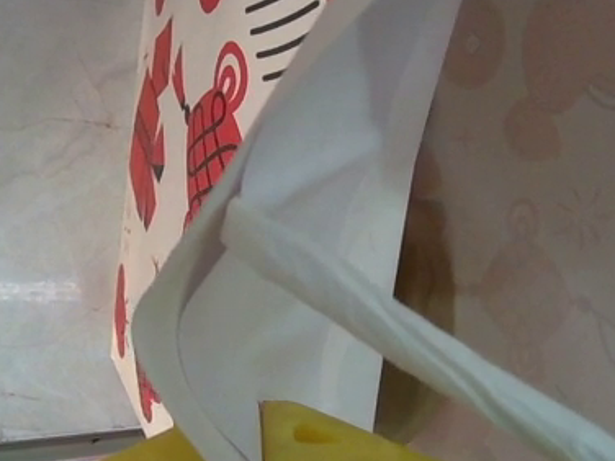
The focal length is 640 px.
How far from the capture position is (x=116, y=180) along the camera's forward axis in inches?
10.96

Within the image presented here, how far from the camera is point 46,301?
28.0 cm

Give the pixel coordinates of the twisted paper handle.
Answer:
(478, 371)

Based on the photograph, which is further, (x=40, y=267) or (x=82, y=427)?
(x=82, y=427)

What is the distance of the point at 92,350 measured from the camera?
29.7cm

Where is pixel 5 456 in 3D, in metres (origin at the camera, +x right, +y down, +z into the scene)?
(-0.140, 0.105, 0.292)

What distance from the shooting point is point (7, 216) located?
26.0cm

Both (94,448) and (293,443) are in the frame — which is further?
(94,448)

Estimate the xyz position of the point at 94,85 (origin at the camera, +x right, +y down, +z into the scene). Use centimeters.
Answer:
(-9.0, -6.1, 26.1)

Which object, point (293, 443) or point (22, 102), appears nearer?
point (293, 443)

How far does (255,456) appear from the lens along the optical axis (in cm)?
7.4

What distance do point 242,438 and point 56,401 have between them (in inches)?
9.86

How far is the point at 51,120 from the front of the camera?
0.26 metres

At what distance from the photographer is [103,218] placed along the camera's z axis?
0.28 m

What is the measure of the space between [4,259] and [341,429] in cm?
22.7

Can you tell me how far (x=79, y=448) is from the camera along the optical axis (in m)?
0.31

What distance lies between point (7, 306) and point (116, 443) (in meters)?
0.09

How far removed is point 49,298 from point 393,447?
0.780 feet
